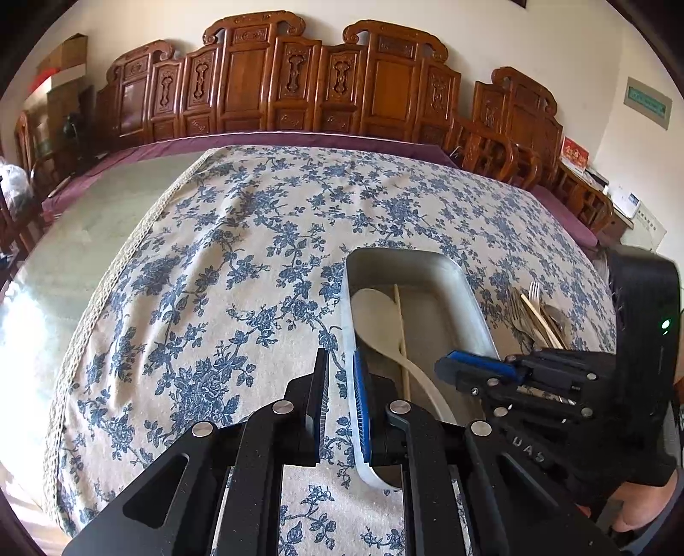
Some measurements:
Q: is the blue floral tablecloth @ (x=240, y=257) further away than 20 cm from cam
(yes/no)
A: Yes.
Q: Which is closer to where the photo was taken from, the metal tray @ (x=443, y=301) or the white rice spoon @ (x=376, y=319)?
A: The white rice spoon.
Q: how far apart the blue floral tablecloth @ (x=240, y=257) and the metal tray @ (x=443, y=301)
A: Approximately 24.6 cm.
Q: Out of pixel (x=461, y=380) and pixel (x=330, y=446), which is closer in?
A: Pixel (x=461, y=380).
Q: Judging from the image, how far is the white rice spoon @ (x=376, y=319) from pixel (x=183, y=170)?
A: Approximately 53.7 cm.
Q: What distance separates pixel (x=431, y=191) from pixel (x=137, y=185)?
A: Approximately 64.6 cm.
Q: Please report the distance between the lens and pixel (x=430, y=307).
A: Approximately 28.0 cm.
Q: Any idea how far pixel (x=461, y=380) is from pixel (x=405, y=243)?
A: Approximately 24.0 cm.
